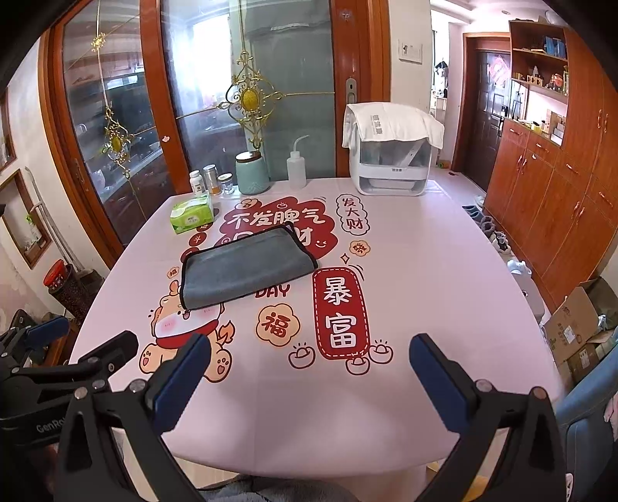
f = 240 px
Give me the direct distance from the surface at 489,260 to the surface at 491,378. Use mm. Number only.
337

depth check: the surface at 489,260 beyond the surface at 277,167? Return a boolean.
False

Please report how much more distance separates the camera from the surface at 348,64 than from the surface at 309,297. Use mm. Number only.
106

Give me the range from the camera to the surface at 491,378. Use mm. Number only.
296

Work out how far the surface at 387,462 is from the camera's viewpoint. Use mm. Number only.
236

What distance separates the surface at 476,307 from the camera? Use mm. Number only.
408

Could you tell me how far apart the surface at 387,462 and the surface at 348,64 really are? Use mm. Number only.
1009

